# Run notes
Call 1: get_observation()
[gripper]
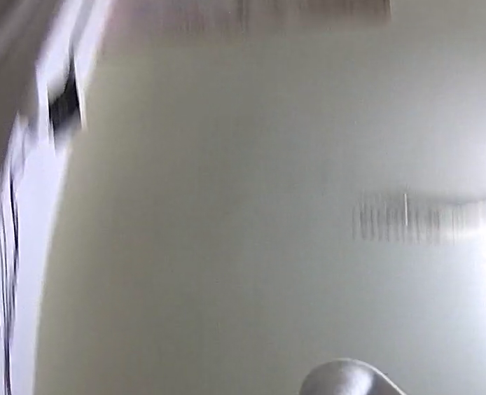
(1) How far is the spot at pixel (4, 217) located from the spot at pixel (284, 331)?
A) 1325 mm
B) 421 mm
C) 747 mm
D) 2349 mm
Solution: B
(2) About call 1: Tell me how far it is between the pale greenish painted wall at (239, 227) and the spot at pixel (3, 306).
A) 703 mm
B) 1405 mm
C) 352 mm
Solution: C
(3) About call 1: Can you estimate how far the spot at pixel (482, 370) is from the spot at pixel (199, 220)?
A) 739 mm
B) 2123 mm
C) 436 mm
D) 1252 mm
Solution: C
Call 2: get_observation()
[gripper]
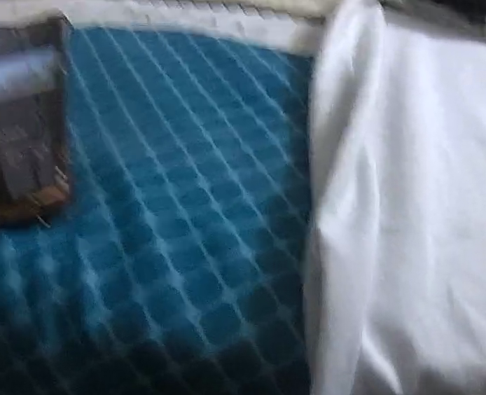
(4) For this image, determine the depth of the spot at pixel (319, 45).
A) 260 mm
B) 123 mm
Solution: A
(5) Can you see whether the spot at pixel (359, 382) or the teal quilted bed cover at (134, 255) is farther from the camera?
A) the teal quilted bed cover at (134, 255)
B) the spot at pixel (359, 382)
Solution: A
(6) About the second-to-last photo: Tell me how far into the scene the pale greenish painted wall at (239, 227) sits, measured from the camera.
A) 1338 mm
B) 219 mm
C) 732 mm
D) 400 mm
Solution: C
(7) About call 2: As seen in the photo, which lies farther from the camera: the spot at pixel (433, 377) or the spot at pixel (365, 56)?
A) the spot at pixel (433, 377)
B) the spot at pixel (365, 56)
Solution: B
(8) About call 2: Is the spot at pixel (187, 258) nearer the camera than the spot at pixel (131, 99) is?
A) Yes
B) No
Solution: A
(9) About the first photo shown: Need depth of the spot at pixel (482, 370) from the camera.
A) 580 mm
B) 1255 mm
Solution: A
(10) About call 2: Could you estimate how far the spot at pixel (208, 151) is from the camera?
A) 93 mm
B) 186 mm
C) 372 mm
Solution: B
